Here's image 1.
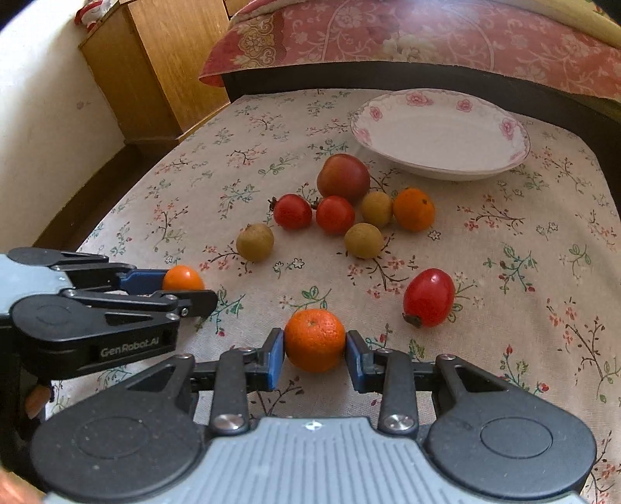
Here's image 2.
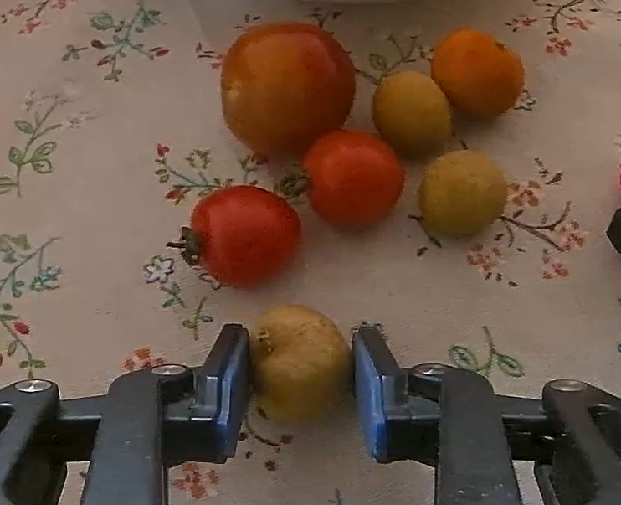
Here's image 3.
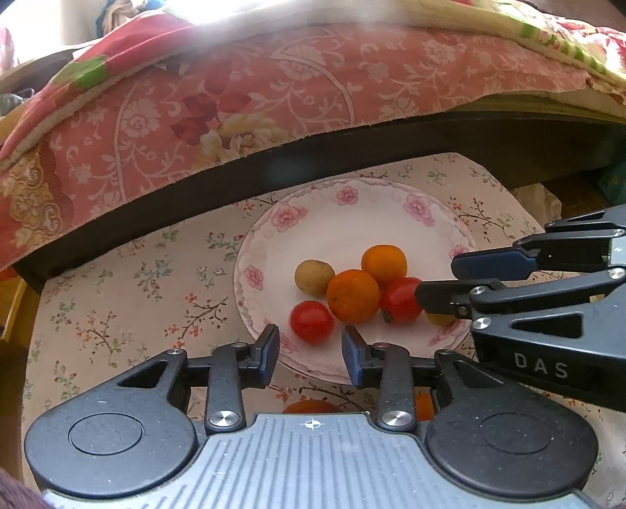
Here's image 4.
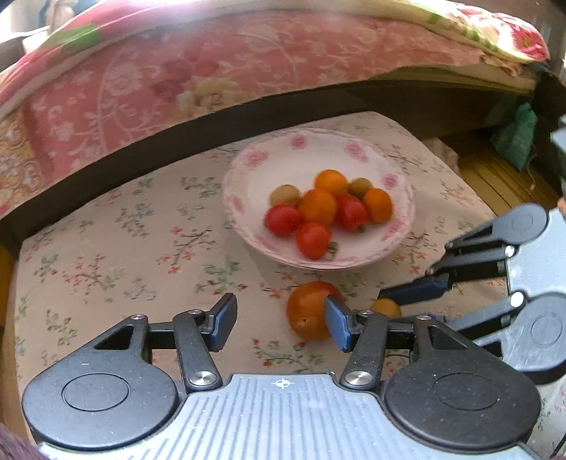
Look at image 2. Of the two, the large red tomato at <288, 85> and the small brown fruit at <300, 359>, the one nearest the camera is the small brown fruit.
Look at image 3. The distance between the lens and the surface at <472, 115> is 304 mm.
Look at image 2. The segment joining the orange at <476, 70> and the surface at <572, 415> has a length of 132 mm.
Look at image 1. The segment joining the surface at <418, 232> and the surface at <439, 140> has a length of 128 mm.
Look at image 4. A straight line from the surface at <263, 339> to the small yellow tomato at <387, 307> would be 97 mm long.
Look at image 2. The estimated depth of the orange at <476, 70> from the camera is 191 mm.
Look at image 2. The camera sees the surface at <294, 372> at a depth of 145 mm.
